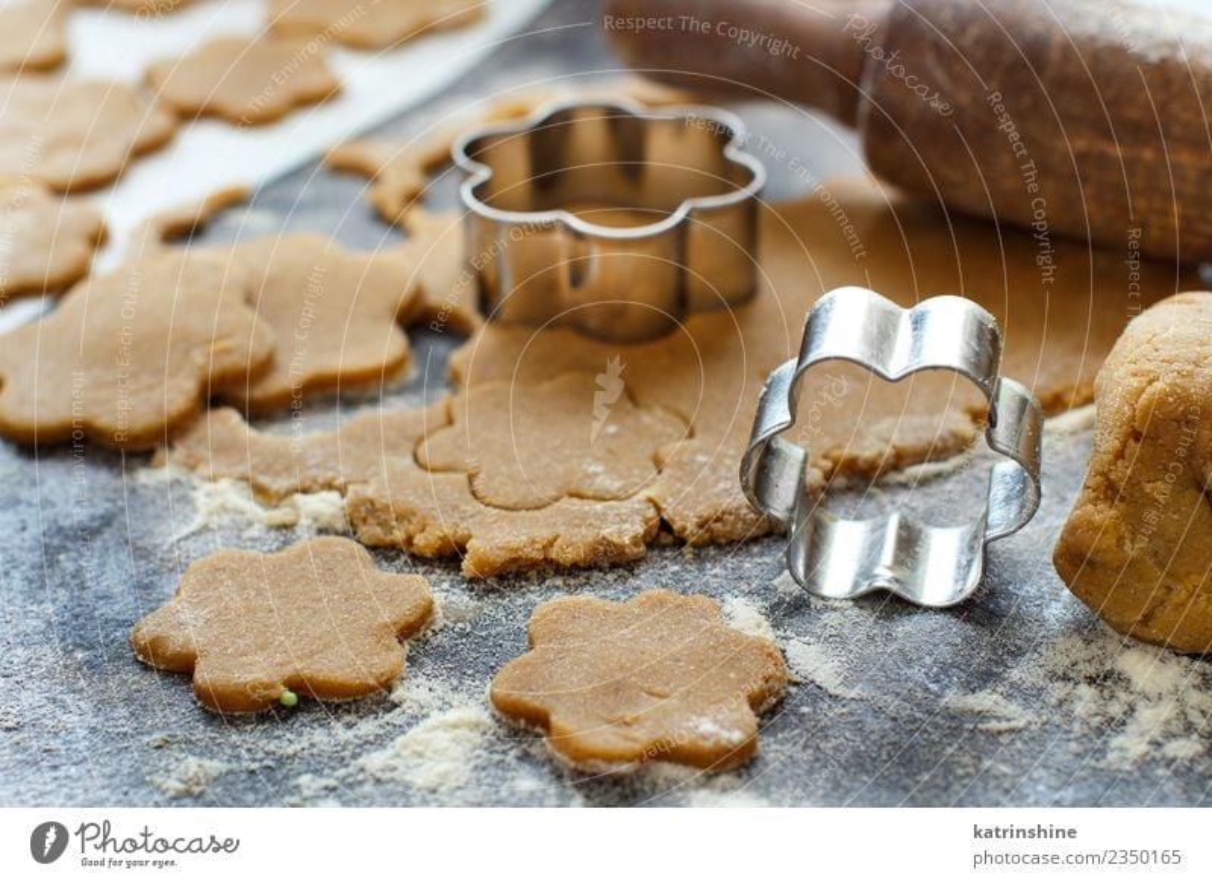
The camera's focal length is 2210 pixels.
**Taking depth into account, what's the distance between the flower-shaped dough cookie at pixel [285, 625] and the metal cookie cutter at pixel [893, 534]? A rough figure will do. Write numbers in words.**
five inches

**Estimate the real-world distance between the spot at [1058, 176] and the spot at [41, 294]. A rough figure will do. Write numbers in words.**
ten inches

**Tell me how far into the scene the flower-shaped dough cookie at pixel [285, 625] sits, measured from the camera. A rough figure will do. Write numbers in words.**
seventeen inches

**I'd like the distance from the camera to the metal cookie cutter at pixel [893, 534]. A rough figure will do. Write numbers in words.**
eighteen inches

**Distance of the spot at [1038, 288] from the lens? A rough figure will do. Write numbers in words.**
twenty-one inches

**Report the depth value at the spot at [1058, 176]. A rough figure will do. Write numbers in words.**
twenty-one inches

